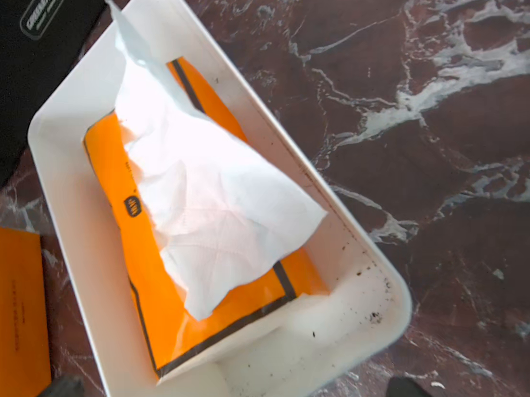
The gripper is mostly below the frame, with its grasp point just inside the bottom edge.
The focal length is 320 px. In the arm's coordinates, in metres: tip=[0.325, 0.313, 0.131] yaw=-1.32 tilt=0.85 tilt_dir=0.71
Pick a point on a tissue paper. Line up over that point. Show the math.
Tissue paper: pixel (215, 196)
Where the gripper would land: (319, 351)
Error right in the image ≈ -0.022 m
Error up in the image ≈ 0.069 m
Image right, in the arm's axes = (cos(yaw), sin(yaw)) = (cos(-1.32), sin(-1.32)) = (0.248, -0.969)
Image up, in the arm's axes = (-sin(yaw), cos(yaw)) = (0.969, 0.248)
Move = error right · image right + error up · image up = -0.022 · (0.248, -0.969) + 0.069 · (0.969, 0.248) = (0.061, 0.038) m
Target = tip + move = (0.325, 0.313) + (0.061, 0.038) = (0.386, 0.351) m
Length of the move = √(0.061² + 0.038²) = 0.072 m
Lined up already (within 0.02 m)? 0.072 ≥ 0.02, so no
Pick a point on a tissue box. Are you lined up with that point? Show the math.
Tissue box: pixel (180, 330)
Where the gripper would land: (319, 351)
Error right in the image ≈ -0.045 m
Error up in the image ≈ 0.014 m
Image right, in the arm's axes = (cos(yaw), sin(yaw)) = (cos(-1.32), sin(-1.32)) = (0.248, -0.969)
Image up, in the arm's axes = (-sin(yaw), cos(yaw)) = (0.969, 0.248)
Move = error right · image right + error up · image up = -0.045 · (0.248, -0.969) + 0.014 · (0.969, 0.248) = (0.002, 0.047) m
Target = tip + move = (0.325, 0.313) + (0.002, 0.047) = (0.327, 0.360) m
Length of the move = √(0.002² + 0.047²) = 0.047 m
Lined up (within 0.02 m)? 0.047 ≥ 0.02, so no
